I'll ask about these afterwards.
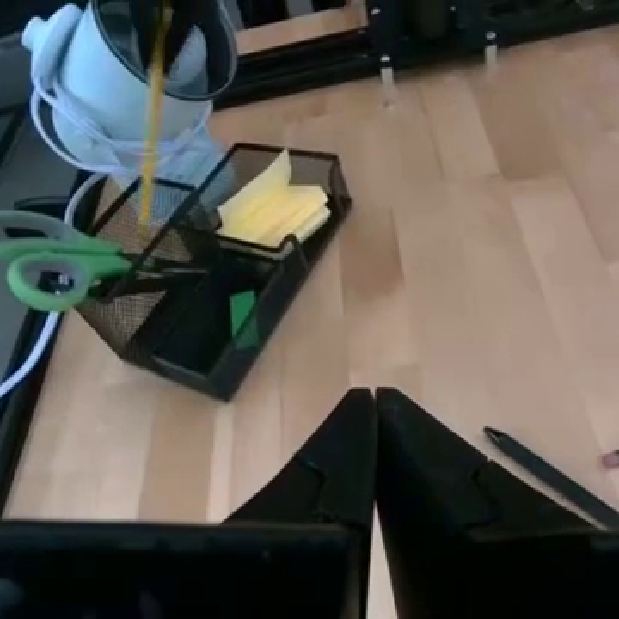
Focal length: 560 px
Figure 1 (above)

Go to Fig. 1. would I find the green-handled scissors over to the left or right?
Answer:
left
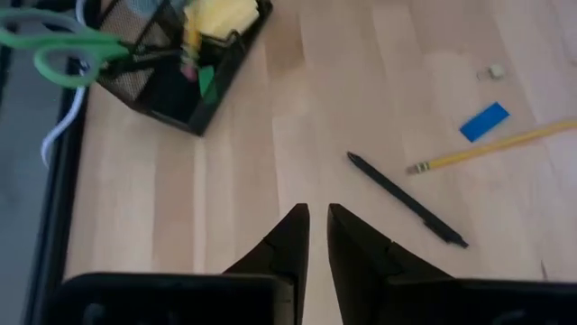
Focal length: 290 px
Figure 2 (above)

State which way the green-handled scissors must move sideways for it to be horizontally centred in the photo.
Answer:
right
